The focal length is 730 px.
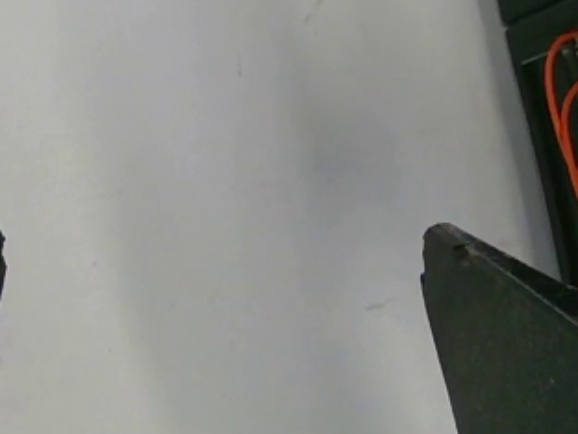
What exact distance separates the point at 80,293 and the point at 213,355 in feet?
0.253

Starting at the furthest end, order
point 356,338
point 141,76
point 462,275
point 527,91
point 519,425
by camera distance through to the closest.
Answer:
point 141,76, point 356,338, point 527,91, point 462,275, point 519,425

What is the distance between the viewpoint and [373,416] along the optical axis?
333mm

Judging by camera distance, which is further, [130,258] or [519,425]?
[130,258]

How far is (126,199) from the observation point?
14.15 inches

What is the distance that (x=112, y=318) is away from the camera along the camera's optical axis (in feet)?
1.191

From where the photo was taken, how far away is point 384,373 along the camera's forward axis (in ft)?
1.087

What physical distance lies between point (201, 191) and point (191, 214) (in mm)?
12

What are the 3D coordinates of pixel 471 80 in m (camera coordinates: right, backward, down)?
(0.078, -0.318, -0.059)

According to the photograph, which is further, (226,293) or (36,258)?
(36,258)

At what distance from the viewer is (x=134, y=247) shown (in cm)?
35.9

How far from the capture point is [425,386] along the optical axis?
0.327 meters

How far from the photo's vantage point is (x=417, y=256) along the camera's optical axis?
12.83 inches

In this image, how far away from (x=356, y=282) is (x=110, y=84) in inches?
6.18

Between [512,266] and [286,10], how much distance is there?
24.3 cm

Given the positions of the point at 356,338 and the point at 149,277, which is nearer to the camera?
the point at 356,338

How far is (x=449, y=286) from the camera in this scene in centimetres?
13.8

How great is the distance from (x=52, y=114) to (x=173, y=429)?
171 millimetres

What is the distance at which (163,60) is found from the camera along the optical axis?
352mm

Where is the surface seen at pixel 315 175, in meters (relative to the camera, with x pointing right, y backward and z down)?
(0.012, -0.336, -0.020)

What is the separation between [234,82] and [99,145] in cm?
7.8

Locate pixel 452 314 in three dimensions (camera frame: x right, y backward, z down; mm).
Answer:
(29, -136, 17)

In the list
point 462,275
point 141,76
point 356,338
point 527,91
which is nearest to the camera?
point 462,275
